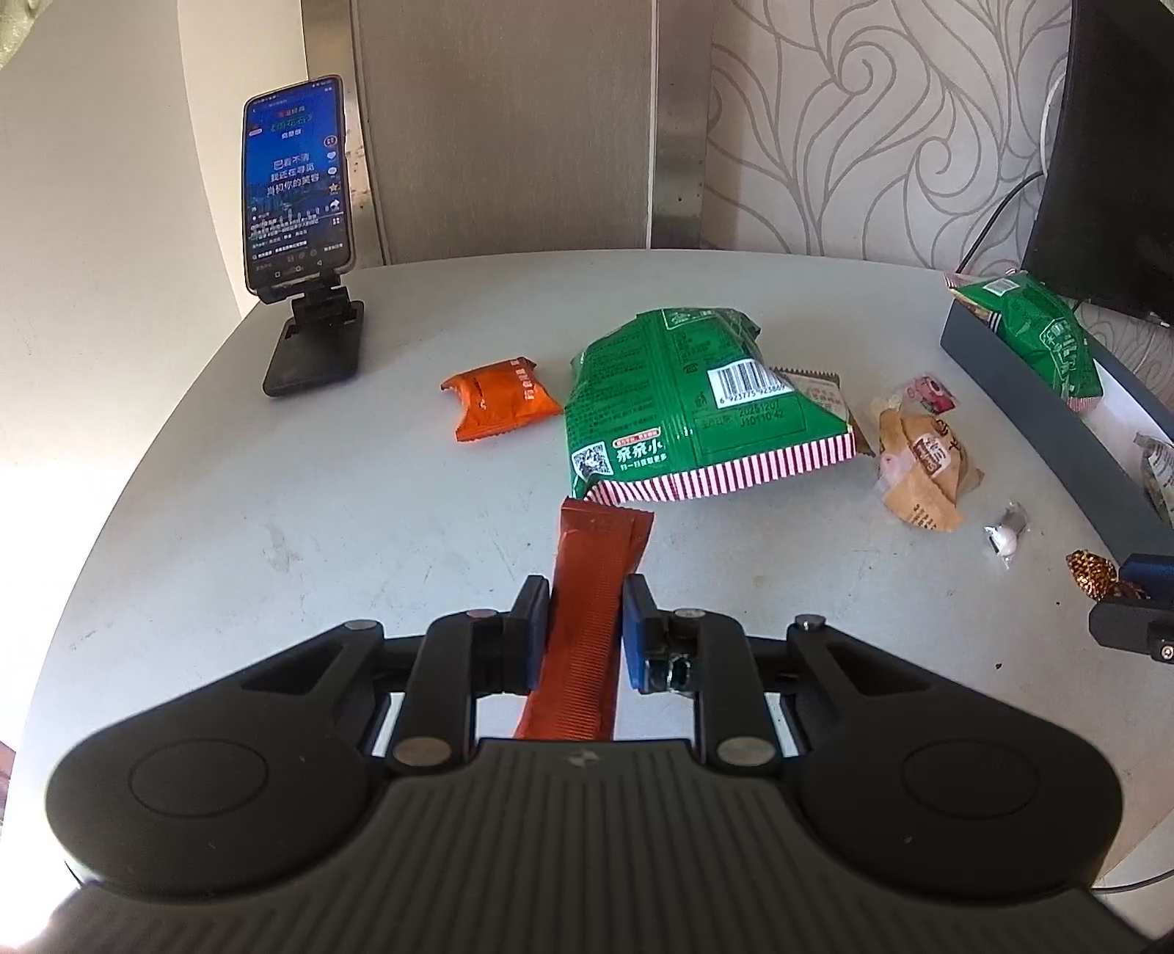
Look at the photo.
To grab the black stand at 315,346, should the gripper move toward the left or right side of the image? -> Left
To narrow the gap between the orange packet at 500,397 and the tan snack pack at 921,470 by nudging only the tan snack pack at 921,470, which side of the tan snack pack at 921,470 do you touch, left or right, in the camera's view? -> Right
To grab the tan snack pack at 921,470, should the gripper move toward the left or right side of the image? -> Right
